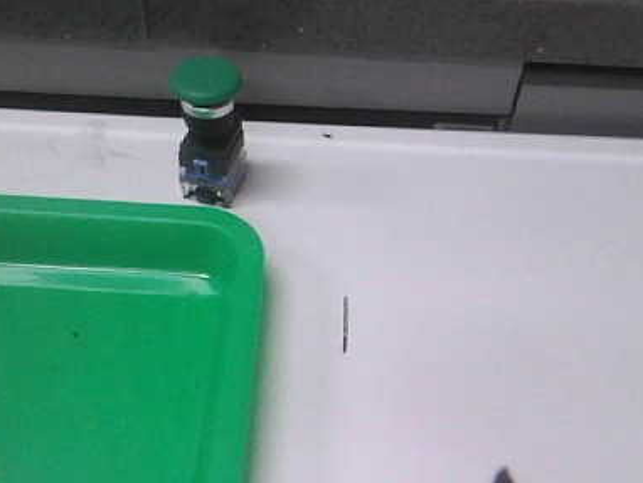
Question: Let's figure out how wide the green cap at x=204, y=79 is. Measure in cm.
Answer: Close to 3.6 cm.

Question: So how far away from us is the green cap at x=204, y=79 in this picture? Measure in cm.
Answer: It's 43.7 cm away.

